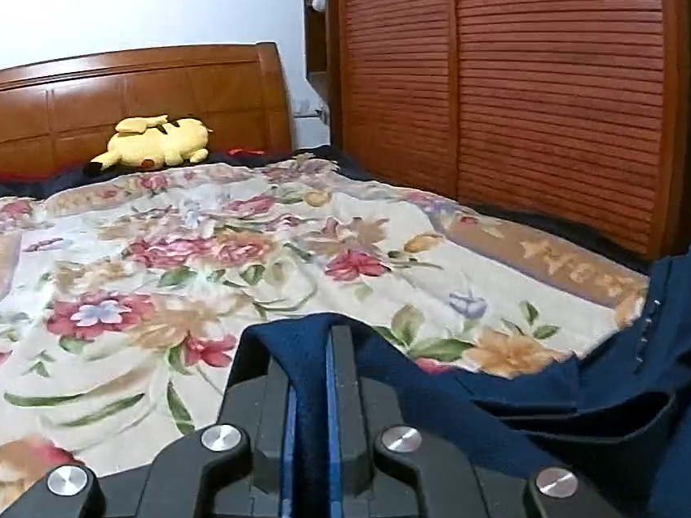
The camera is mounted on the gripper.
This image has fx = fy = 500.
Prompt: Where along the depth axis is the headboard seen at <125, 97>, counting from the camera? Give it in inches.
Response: 72.6 inches

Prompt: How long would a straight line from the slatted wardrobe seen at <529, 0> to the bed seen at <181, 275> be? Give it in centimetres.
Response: 102.7 centimetres

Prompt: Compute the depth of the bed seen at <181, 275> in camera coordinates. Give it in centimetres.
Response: 99.2 centimetres

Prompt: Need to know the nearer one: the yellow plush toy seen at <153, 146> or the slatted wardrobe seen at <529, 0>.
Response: The slatted wardrobe

